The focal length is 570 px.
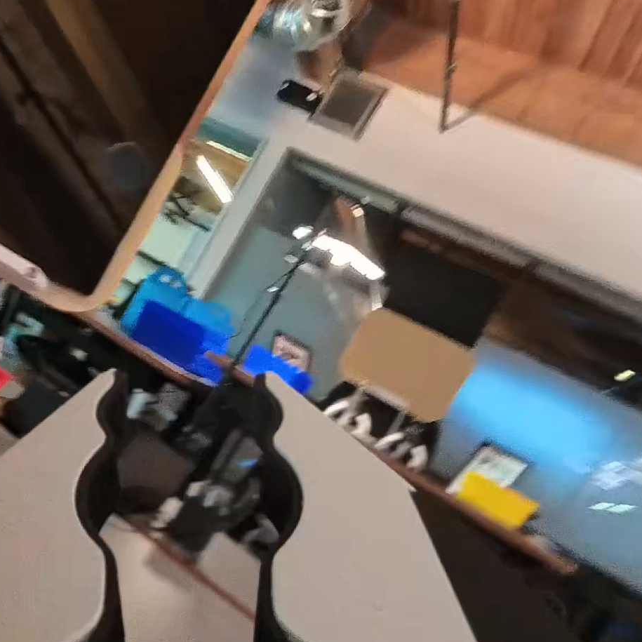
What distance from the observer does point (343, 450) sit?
10.6 cm

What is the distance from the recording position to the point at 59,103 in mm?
568

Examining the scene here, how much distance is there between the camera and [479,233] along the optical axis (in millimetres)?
4180

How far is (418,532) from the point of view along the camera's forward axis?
8.7cm

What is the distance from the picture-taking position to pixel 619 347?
3.94m

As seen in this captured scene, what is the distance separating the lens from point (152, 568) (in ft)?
1.46

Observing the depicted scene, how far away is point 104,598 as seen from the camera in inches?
2.55

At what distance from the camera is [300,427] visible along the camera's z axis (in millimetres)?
111

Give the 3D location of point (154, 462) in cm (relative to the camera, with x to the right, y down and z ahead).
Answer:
(-19.7, 16.8, 62.5)

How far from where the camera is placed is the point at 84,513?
80 mm
